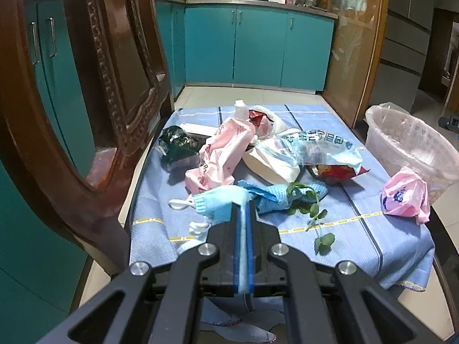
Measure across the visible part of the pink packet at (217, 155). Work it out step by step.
Actual span ~ 4.9 cm
Edge pixels: (203, 146), (235, 167)
Span in the image = sqrt((235 - 203)**2 + (167 - 146)**2) = 38 px
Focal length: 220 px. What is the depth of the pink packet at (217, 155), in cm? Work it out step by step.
Depth = focal length * actual span / span in the image = 220 * 4.9 / 38 = 28.4 cm
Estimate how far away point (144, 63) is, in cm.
30.3
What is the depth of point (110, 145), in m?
0.193
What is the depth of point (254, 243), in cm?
7.7
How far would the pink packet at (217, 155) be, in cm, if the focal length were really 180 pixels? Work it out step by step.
Depth = focal length * actual span / span in the image = 180 * 4.9 / 38 = 23.2 cm
